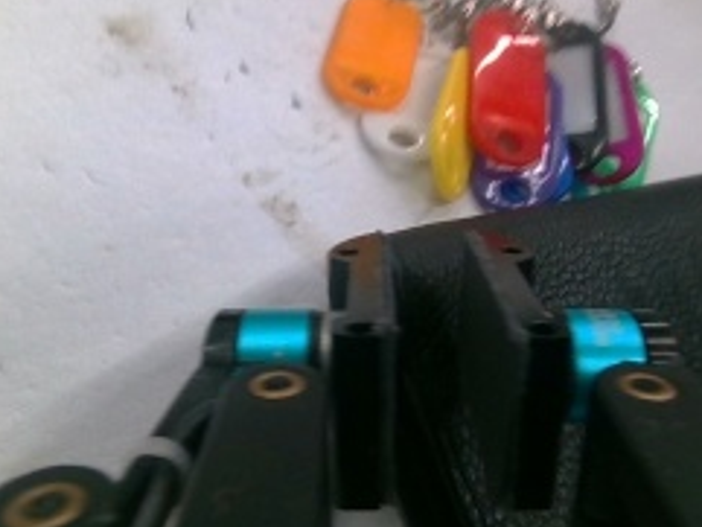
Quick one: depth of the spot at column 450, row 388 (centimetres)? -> Looks like 10.2 centimetres.
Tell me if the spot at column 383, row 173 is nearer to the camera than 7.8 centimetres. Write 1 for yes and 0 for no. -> 0
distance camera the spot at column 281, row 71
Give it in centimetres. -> The spot at column 281, row 71 sits about 15.3 centimetres away.
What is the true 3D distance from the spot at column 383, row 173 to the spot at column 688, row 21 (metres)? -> Roughly 0.214 metres.
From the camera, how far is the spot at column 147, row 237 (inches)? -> About 4.6 inches from the camera.
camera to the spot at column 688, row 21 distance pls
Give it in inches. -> I'd estimate 11.1 inches.
